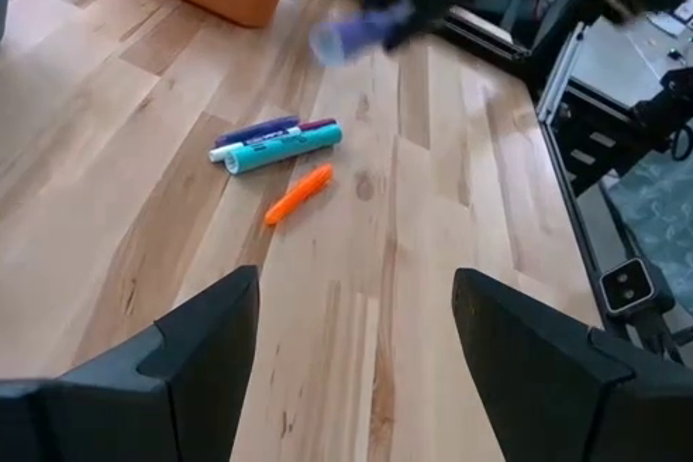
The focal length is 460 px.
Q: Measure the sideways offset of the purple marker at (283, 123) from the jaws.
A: 4.5 centimetres left
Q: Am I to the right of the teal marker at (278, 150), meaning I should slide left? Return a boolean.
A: true
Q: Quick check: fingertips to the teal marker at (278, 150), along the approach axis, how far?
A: 26.8 centimetres
